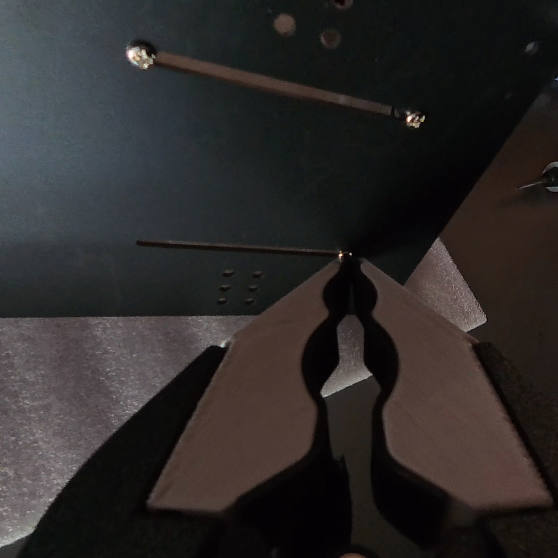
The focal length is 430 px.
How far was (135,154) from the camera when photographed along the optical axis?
4.61 inches

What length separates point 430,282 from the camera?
20.4 cm

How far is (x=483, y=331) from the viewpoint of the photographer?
20.0 cm

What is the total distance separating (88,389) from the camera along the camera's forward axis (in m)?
0.159

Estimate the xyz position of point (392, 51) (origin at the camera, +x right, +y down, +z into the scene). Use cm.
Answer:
(2.9, -5.6, 10.5)

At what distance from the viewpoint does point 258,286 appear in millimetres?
164

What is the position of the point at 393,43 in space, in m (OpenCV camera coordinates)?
(0.029, -0.057, 0.104)

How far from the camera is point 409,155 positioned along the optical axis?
0.128 metres

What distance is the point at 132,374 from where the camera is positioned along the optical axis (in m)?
0.163

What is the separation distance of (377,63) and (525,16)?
0.037 m

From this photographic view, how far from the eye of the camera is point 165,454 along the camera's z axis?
7.4 cm

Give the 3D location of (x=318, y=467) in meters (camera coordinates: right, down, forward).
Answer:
(0.007, 0.031, 0.069)

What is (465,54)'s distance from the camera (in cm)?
10.5
